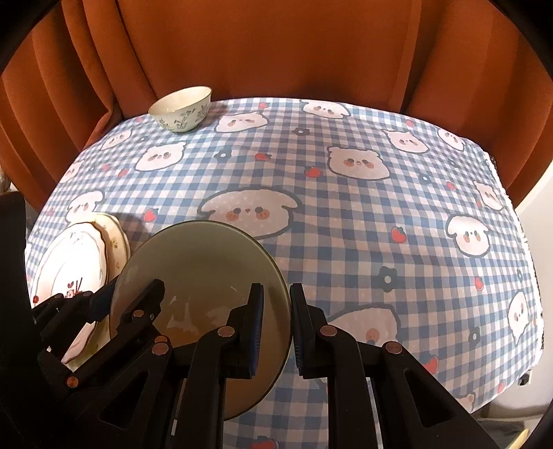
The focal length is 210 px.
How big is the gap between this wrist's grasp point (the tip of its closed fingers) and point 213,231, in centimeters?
5.6

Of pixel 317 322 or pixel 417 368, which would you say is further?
pixel 317 322

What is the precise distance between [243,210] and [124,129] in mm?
477

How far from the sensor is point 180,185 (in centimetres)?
28.1

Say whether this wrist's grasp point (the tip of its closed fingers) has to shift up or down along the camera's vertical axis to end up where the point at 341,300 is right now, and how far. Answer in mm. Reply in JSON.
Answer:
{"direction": "down", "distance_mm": 26}

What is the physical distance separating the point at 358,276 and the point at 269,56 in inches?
17.29

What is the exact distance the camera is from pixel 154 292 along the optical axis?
0.410 feet

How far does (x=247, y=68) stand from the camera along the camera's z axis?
1.149 feet

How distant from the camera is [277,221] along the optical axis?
245 mm

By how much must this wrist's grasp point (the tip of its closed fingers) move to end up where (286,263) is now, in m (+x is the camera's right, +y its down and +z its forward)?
(0.010, -0.009, 0.089)

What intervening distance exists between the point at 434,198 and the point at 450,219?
0.043 m

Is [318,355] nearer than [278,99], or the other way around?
[318,355]

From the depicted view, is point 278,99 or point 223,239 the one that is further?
point 278,99

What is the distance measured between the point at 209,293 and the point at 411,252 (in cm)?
22.6

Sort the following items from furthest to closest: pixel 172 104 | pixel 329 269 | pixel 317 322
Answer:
pixel 172 104 → pixel 329 269 → pixel 317 322

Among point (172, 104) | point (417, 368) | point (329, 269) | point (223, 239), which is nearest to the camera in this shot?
point (417, 368)

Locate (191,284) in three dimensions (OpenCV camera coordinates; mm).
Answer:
(-59, 34, 140)

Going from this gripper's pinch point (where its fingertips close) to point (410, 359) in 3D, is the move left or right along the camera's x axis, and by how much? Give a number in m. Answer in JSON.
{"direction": "right", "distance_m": 0.047}

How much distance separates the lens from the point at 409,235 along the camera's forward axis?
0.231 metres

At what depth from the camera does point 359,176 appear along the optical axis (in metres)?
0.283

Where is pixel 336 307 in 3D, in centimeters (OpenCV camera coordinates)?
(5.9, 6.8, 19.3)

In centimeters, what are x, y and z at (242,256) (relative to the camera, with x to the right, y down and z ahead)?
(-2.0, 1.2, 12.9)

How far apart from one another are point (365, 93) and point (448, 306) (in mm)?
443

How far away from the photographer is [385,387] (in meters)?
0.050

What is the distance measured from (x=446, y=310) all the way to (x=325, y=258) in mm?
167

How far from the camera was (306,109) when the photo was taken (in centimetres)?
39.0

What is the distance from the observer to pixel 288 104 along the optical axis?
0.397m
